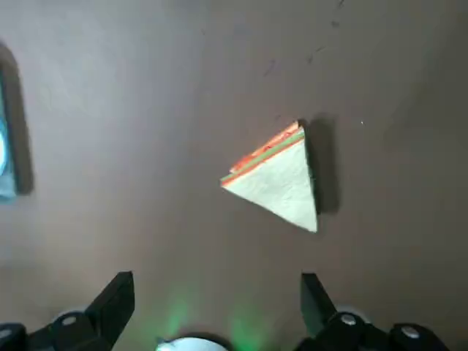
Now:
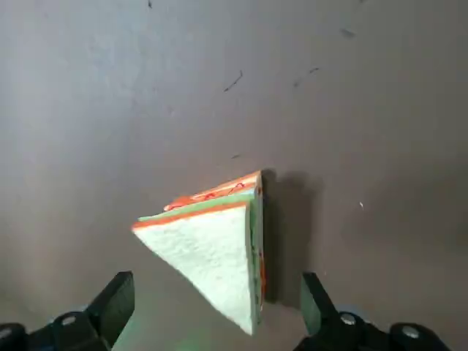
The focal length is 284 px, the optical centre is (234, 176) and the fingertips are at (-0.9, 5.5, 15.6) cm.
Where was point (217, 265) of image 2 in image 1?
[288, 188]
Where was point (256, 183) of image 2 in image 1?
[298, 128]
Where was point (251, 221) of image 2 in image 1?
[306, 149]
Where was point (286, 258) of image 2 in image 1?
[322, 176]
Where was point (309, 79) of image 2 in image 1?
[318, 55]
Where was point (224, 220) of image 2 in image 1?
[291, 153]
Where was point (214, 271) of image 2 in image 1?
[286, 194]
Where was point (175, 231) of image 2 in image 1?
[256, 174]
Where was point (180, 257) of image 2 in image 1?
[261, 193]
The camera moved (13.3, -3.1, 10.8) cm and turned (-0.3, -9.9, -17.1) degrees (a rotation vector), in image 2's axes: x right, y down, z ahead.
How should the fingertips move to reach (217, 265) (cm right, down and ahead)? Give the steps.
Same point in image 1: (288, 188)
Lens distortion: small
Without the rotation = (288, 188) rotated by (0.3, 9.9, 17.1) degrees = (334, 211)
Shift in x = 334 - 217 = 117 px
Pixels from centre = 334 - 234 = 100 px
Depth = (focal length * move right - pixels from centre * move ahead) / shift = (284 * 13.3 - 100 * 10.8) / 117 = (3777.2 - 1080) / 117 = 2697.2 / 117 = 23.1 cm
Right of the camera = (x - centre x) * depth / focal length = (217 - 234) * 23.1 / 284 = -1.4 cm
Down from the camera = (y - centre y) * depth / focal length = (265 - 176) * 23.1 / 284 = 7.2 cm
From the fingertips = (right, down, depth) - fingertips = (-1.4, 7.2, 23.1) - (-0.9, 5.5, 15.6) = (-0.5, 1.7, 7.5) cm
Between the fingers? no
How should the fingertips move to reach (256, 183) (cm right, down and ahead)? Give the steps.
Same point in image 1: (298, 128)
Lens distortion: small
Without the rotation = (298, 128) rotated by (0.3, 9.9, 17.1) degrees = (364, 153)
Shift in x = 364 - 256 = 108 px
Pixels from centre = 364 - 234 = 130 px
Depth = (focal length * move right - pixels from centre * move ahead) / shift = (284 * 13.3 - 130 * 10.8) / 108 = (3777.2 - 1404) / 108 = 2373.2 / 108 = 22.0 cm
Right of the camera = (x - centre x) * depth / focal length = (256 - 234) * 22.0 / 284 = 1.7 cm
Down from the camera = (y - centre y) * depth / focal length = (183 - 176) * 22.0 / 284 = 0.5 cm
From the fingertips = (right, down, depth) - fingertips = (1.7, 0.5, 22.0) - (-0.9, 5.5, 15.6) = (2.6, -5.0, 6.4) cm
Between the fingers? no
